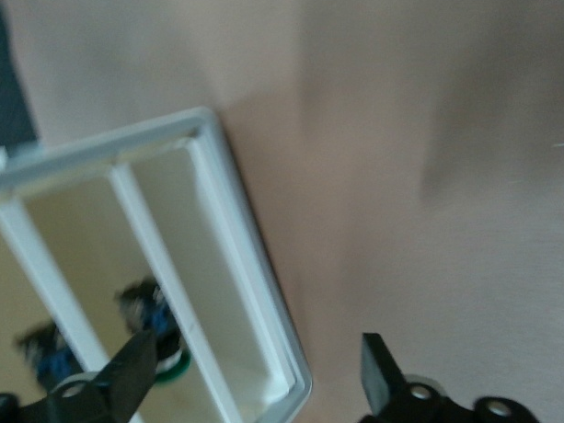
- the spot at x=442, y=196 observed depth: 0.199 m.
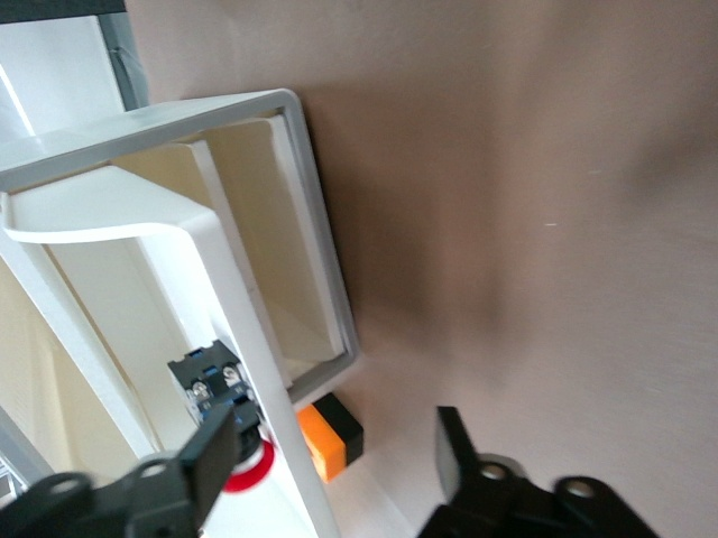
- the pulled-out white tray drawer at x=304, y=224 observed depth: 0.394 m.
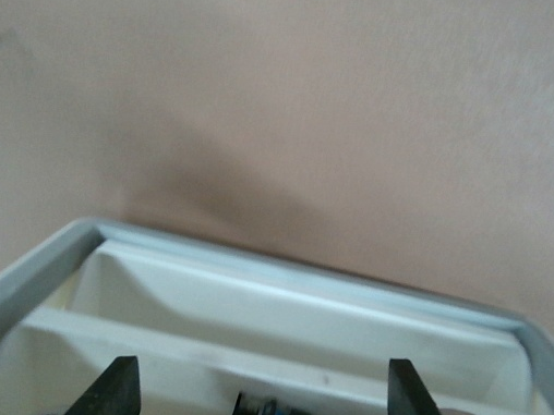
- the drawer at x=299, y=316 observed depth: 0.245 m.
